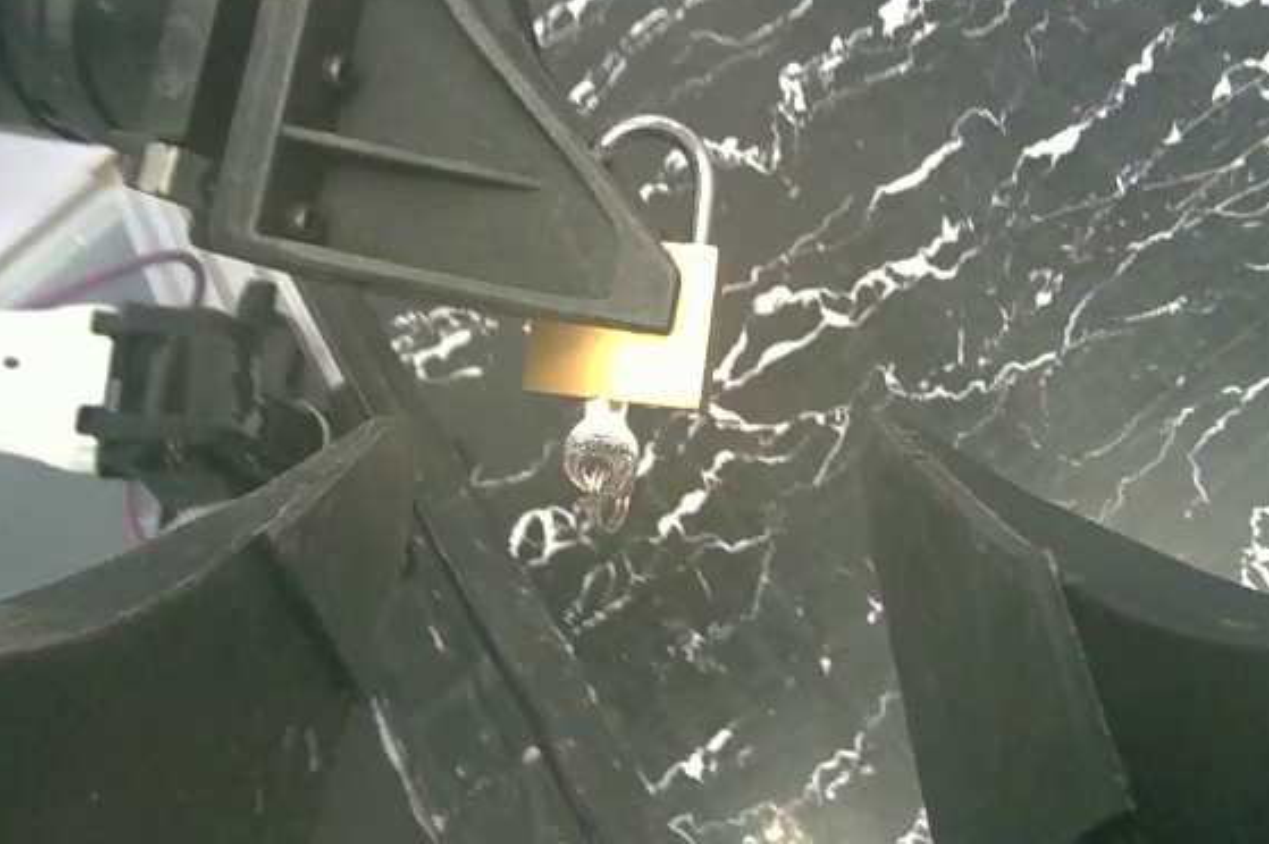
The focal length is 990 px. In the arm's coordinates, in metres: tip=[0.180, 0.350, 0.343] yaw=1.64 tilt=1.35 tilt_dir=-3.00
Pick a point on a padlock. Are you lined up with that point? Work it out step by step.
Padlock: at (591, 361)
Spot straight below the gripper: (870, 667)
Offset right in the picture ~ -0.012 m
Offset up in the picture ~ 0.023 m
Picture right, in the arm's axes = (cos(yaw), sin(yaw)) = (cos(1.64), sin(1.64)) = (-0.069, 0.998)
Picture up, in the arm's axes = (-sin(yaw), cos(yaw)) = (-0.998, -0.069)
Move = offset right * picture right + offset up * picture up = -0.012 * (-0.069, 0.998) + 0.023 * (-0.998, -0.069) = (-0.022, -0.014) m
Target = tip + move = (0.180, 0.350) + (-0.022, -0.014) = (0.158, 0.336) m
Distance to move = sqrt((-0.022)**2 + (-0.014)**2) = 0.026 m
Lined up (within 0.02 m)? 0.026 >= 0.02, so no
